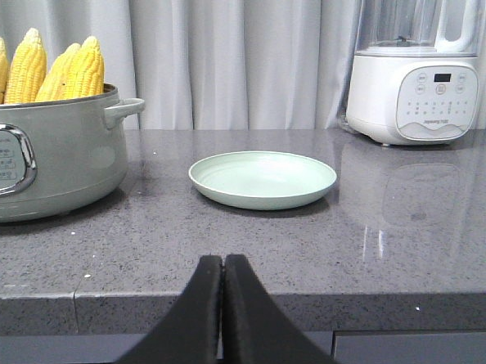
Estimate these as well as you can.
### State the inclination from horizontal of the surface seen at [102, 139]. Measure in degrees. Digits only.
88

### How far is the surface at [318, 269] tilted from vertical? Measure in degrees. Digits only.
90

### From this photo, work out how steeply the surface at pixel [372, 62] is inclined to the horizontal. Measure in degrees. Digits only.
83

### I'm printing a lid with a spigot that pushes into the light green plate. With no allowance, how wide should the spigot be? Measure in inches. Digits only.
7.4

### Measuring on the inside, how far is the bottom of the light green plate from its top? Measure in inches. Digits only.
0.9

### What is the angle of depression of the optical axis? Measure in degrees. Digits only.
20

